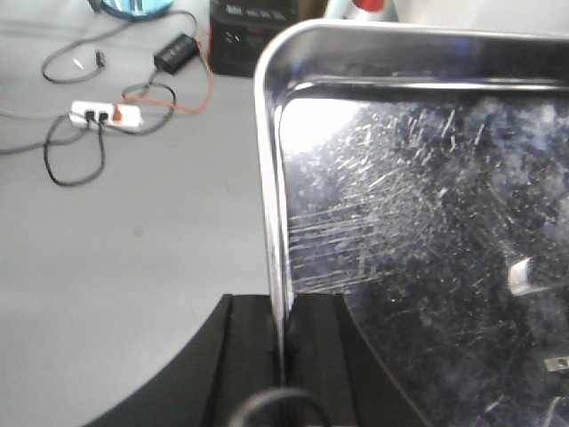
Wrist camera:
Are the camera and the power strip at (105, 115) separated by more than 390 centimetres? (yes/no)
No
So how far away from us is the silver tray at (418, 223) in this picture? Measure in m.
0.190 metres
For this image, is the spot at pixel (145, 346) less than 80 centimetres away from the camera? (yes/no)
No
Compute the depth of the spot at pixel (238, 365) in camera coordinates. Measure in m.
0.089 metres
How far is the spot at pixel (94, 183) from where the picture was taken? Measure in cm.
135.6 centimetres
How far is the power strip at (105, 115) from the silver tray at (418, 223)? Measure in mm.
1609 millimetres
